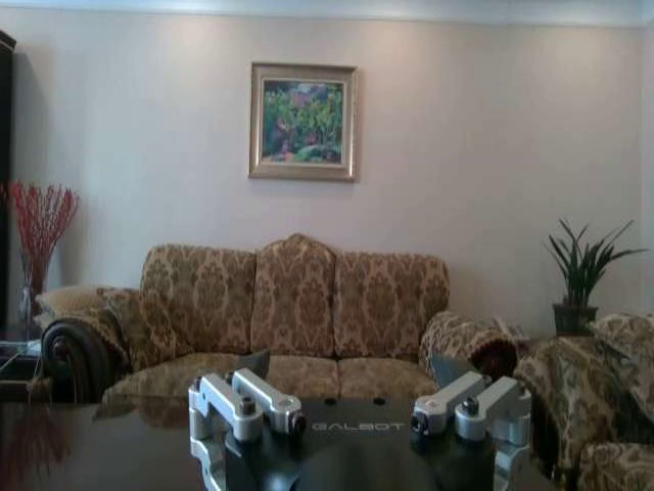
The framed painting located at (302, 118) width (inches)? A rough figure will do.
Approximately 31 inches.
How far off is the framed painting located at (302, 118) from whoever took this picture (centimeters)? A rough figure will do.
Approximately 249 centimeters.
